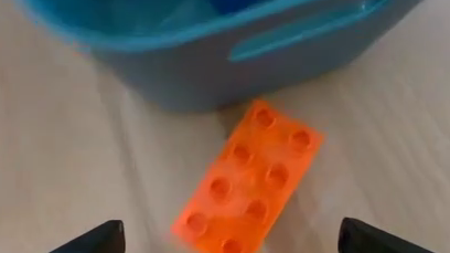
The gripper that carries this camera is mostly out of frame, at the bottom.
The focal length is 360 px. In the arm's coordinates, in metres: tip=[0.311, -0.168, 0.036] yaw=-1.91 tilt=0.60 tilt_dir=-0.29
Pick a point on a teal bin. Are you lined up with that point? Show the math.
Teal bin: at (202, 59)
Spot straight below the gripper: (228, 247)
Error right in the image ≈ -0.008 m
Error up in the image ≈ 0.048 m
Image right, in the arm's axes = (cos(yaw), sin(yaw)) = (cos(-1.91), sin(-1.91)) = (-0.333, -0.943)
Image up, in the arm's axes = (-sin(yaw), cos(yaw)) = (0.943, -0.333)
Move = error right × image right + error up × image up = -0.008 × (-0.333, -0.943) + 0.048 × (0.943, -0.333) = (0.048, -0.008) m
Target = tip + move = (0.311, -0.168) + (0.048, -0.008) = (0.359, -0.176) m
Length of the move = √(0.048² + (-0.008)²) = 0.049 m
Lined up (within 0.02 m)? 0.049 ≥ 0.02, so no
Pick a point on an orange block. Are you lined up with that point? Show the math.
Orange block: at (226, 219)
Spot straight below the gripper: (228, 247)
Error right in the image ≈ 0.000 m
Error up in the image ≈ 0.010 m
Image right, in the arm's axes = (cos(yaw), sin(yaw)) = (cos(-1.91), sin(-1.91)) = (-0.333, -0.943)
Image up, in the arm's axes = (-sin(yaw), cos(yaw)) = (0.943, -0.333)
Move = error right × image right + error up × image up = 0.000 × (-0.333, -0.943) + 0.010 × (0.943, -0.333) = (0.009, -0.003) m
Target = tip + move = (0.311, -0.168) + (0.009, -0.003) = (0.320, -0.171) m
Length of the move = √(0.009² + (-0.003)²) = 0.009 m
Lined up (within 0.02 m)? 0.009 < 0.02, so yes
